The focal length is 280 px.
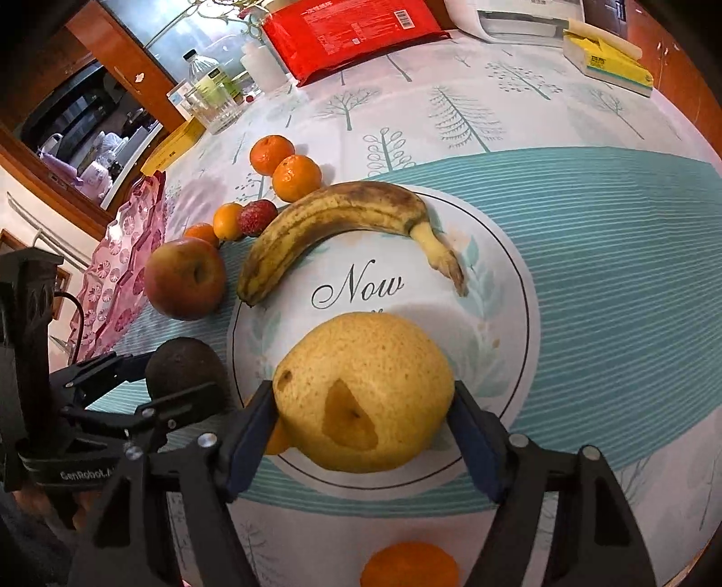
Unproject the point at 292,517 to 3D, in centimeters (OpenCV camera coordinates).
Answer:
(-4.1, 12.2, 12.6)

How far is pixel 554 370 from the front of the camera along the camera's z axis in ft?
0.367

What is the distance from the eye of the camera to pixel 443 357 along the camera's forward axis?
0.328 feet

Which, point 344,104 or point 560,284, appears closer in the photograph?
point 560,284

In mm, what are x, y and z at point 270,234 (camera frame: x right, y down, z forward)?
(-60, -50, 170)

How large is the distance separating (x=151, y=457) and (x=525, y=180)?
249mm

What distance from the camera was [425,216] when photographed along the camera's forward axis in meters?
0.149

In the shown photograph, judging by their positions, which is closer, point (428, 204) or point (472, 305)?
point (472, 305)

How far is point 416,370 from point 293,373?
4.3 cm

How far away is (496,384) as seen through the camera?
0.396ft

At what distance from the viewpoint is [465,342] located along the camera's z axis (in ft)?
0.439

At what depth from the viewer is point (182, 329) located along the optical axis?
214 millimetres

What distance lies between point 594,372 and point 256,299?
0.208 metres

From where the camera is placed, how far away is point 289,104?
328mm

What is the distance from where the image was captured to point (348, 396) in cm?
8.8

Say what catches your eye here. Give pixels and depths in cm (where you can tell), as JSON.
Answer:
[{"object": "tree-printed tablecloth", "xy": [586, 235], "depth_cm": 12.6}, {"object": "speckled yellow pear", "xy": [363, 390], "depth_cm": 8.6}, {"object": "red packet", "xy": [352, 32]}, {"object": "tissue box", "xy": [606, 61]}, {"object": "glass", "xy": [214, 105]}]

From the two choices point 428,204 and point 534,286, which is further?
point 428,204

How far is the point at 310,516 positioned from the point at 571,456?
0.135 m
